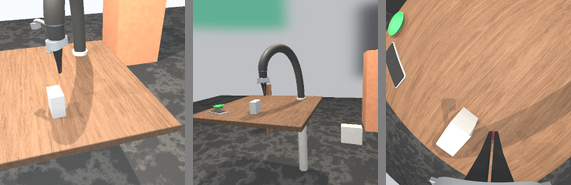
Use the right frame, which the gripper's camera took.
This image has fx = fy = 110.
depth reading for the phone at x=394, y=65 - 29.7cm.
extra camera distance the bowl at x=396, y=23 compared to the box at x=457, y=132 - 7.1cm.
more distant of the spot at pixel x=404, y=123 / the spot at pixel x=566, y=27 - The spot at pixel x=404, y=123.
